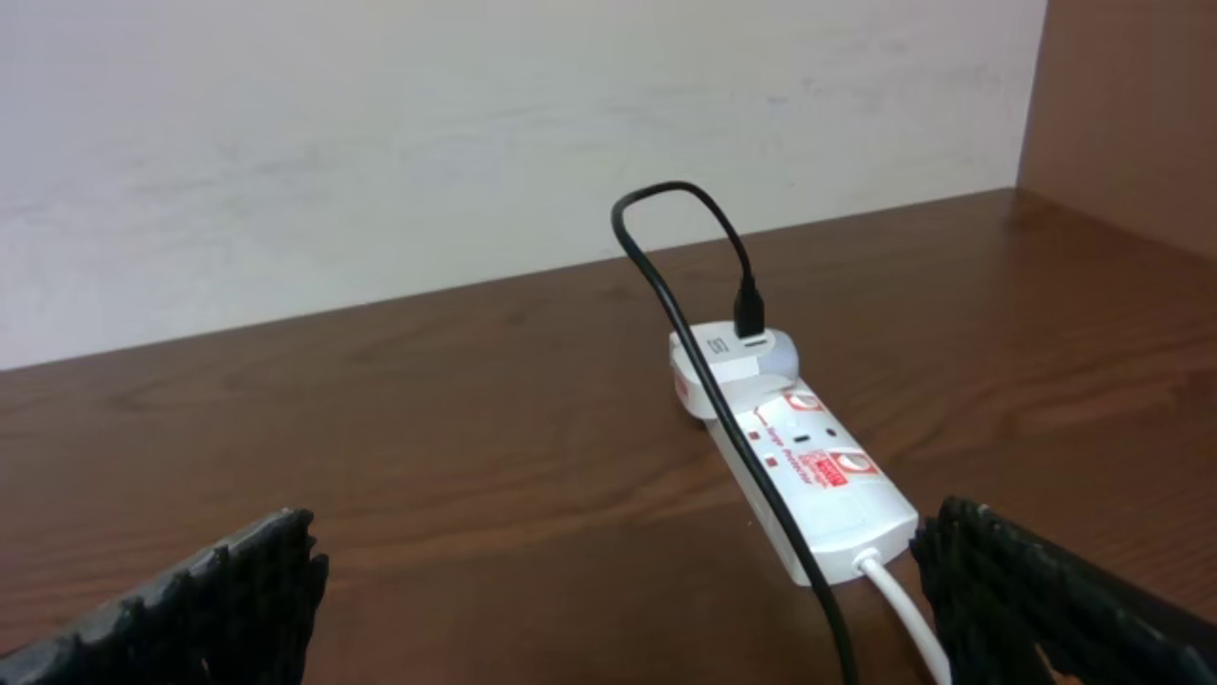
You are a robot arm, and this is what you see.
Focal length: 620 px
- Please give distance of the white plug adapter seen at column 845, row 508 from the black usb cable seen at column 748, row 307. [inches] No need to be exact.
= 5
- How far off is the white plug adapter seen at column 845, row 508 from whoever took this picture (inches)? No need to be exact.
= 11
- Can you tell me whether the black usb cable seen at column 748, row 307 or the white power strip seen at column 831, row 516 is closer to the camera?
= white power strip
